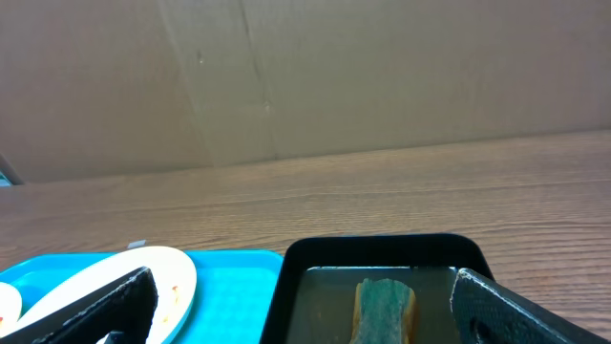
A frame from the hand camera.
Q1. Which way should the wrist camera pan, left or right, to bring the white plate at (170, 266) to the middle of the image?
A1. Left

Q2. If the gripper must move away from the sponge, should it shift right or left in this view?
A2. Left

